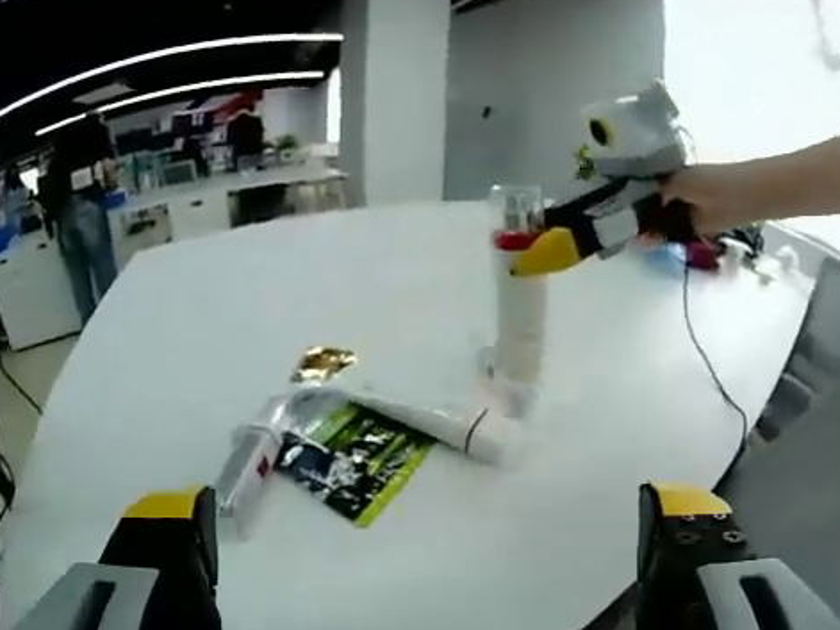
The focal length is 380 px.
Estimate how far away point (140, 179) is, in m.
3.775
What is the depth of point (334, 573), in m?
0.207
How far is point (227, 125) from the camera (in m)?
3.409
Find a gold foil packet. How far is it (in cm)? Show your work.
Location: (318, 363)
Endpoints: (298, 364), (352, 364)
Size in the image = 352 - 298 = 54 px
Physical size ≈ 6.3 cm
Depth = focal length × physical size / size in the image = 380 × 6.3 / 54 = 44.3 cm
